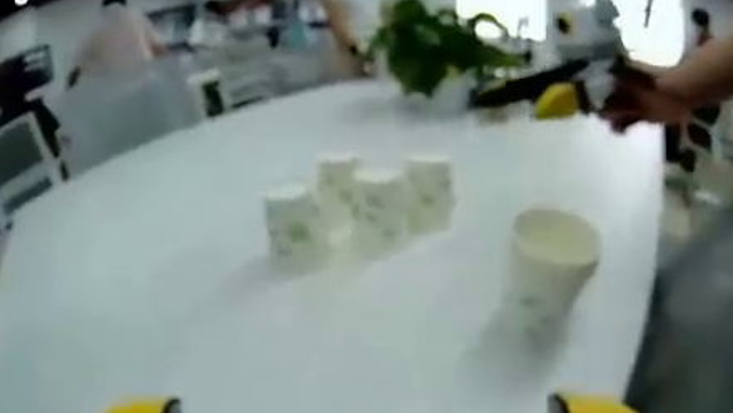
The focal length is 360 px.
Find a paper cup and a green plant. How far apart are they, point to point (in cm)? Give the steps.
Paper cup: at (294, 226), depth: about 33.6 cm
Green plant: at (428, 45), depth: about 67.2 cm
Difference across the image: about 47.1 cm
Depth difference = 67.2 - 33.6 = 33.6 cm
Distance = sqrt(difference across the image^2 + depth difference^2) = sqrt(47.1^2 + 33.6^2) = 57.9 cm
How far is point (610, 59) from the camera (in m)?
0.252
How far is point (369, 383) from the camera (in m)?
0.253
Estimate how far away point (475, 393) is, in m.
0.236
